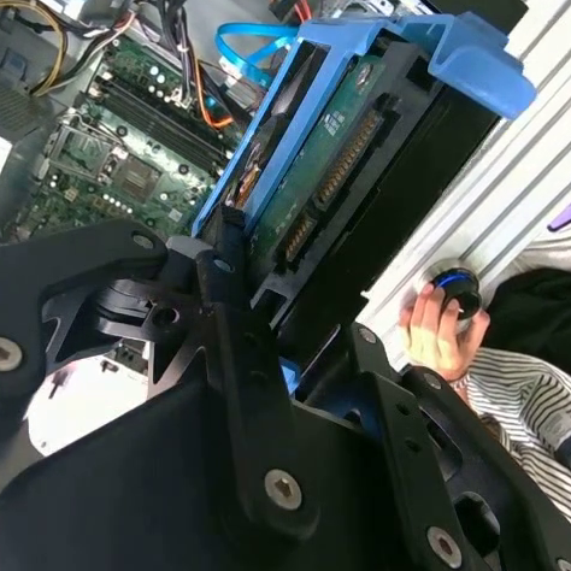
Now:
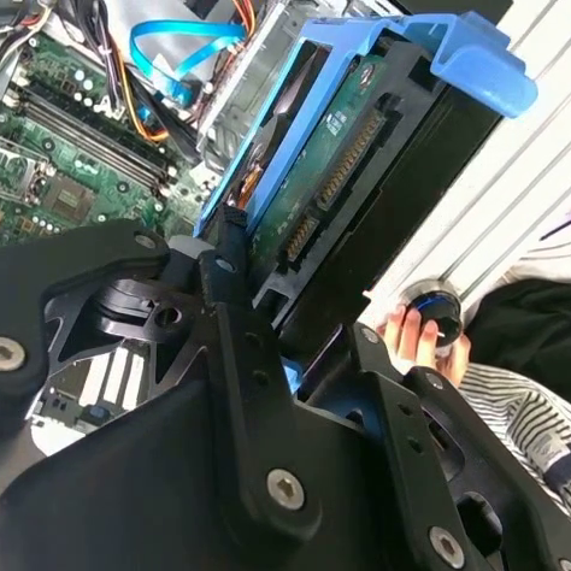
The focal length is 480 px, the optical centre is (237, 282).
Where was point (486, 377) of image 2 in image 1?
[499, 361]
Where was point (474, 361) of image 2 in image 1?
[488, 346]
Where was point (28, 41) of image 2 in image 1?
[112, 42]
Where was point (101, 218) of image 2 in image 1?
[163, 196]
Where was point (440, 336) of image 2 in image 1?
[460, 312]
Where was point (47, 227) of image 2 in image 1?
[116, 203]
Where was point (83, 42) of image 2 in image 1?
[158, 43]
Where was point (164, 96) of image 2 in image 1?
[228, 88]
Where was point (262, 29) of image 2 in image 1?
hidden
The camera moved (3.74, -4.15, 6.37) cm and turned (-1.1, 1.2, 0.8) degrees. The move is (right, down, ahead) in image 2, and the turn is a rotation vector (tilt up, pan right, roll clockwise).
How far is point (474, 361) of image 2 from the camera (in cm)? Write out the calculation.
In image 1: (488, 346)
Lens distortion: small
With the camera's turn undone = (488, 346) rotated by (1.1, -1.2, -0.8) degrees = (476, 333)
Parallax in y = 333 - 361 = -28 px
Pixels from centre = 333 - 282 = 51 px
Depth = (focal length · move down - pixels from centre · move ahead) / parallax = (480 · (-4.15) - 51 · 6.37) / (-28) = (-1992 - 324.87) / (-28) = -2316.87 / (-28) = 82.7 cm
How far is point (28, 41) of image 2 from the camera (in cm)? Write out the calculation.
In image 1: (112, 42)
Lens distortion: small
With the camera's turn undone = (112, 42) rotated by (1.1, -1.2, -0.8) degrees = (96, 31)
Parallax in x = 96 - 28 = 68 px
Pixels from centre = 96 - 237 = -141 px
Depth = (focal length · move right - pixels from centre · move ahead) / parallax = (480 · 3.74 - (-141) · 6.37) / 68 = (1795.2 - (-898.17)) / 68 = 2693.37 / 68 = 39.6 cm
